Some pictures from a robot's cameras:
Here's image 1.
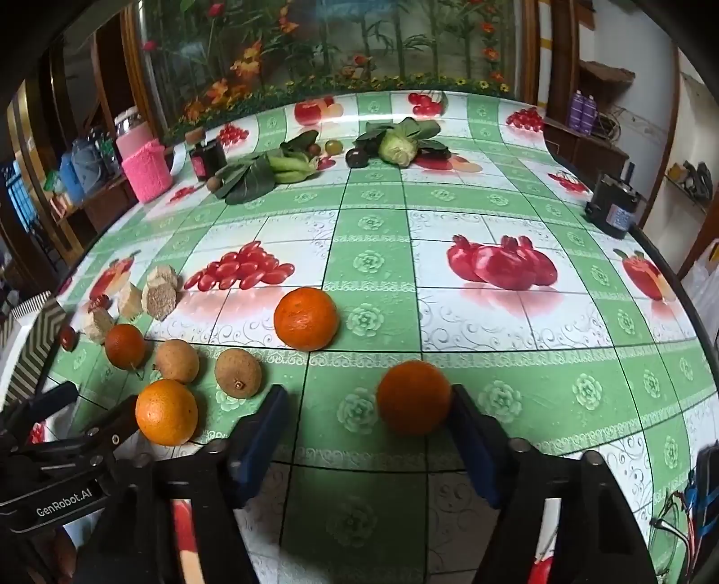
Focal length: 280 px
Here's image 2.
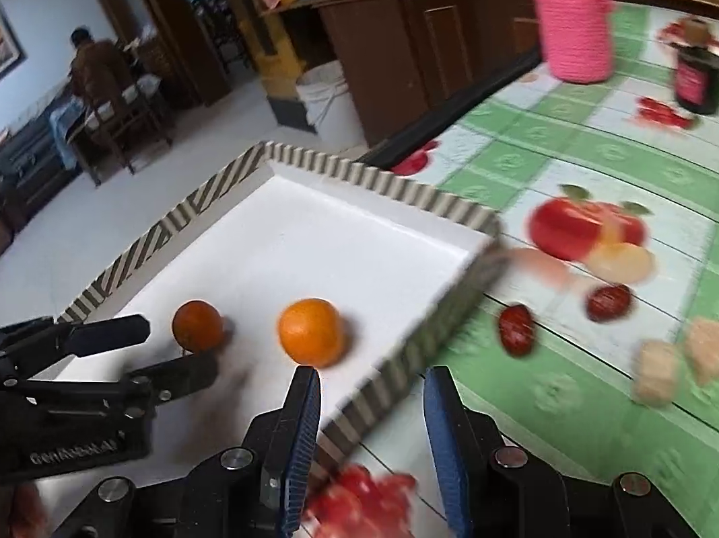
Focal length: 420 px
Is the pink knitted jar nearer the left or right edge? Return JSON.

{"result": "right"}

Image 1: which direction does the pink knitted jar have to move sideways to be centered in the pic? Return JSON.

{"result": "right"}

